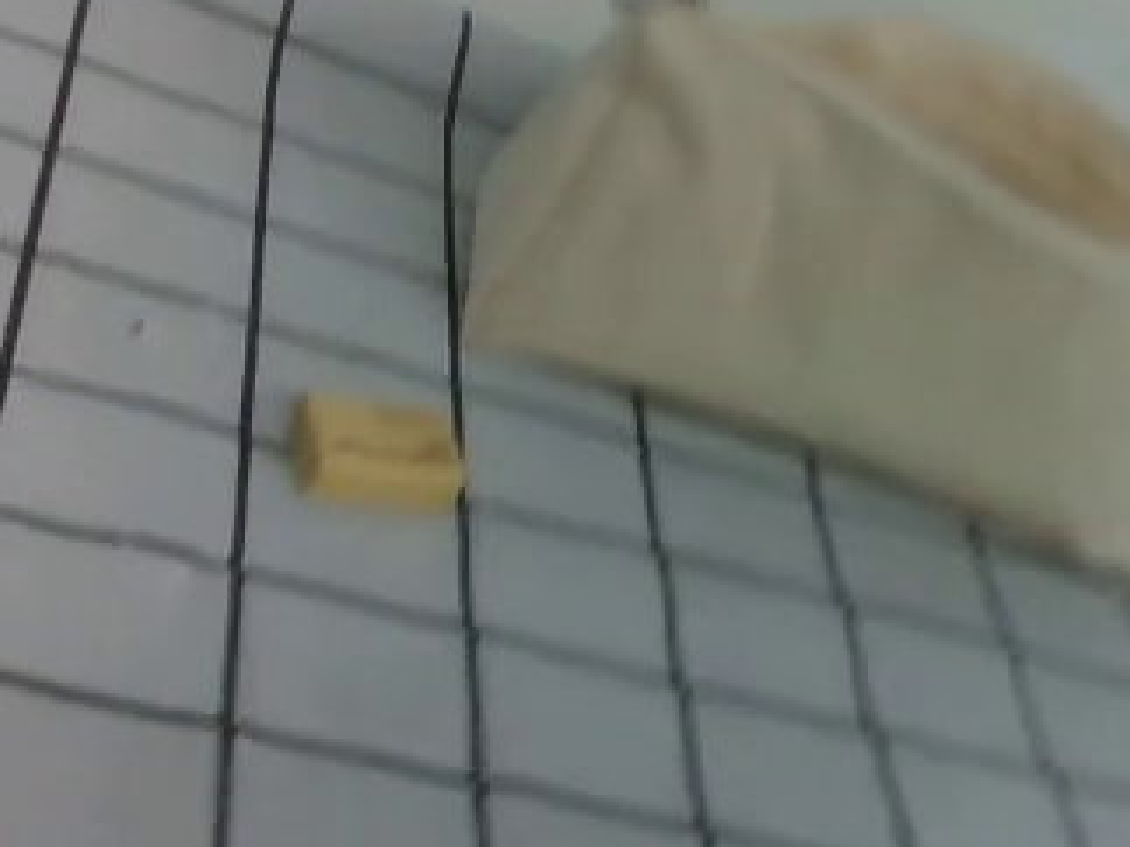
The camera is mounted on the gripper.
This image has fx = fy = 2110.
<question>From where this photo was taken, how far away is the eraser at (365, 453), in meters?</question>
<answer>0.433 m</answer>
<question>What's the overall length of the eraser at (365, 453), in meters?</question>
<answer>0.034 m</answer>
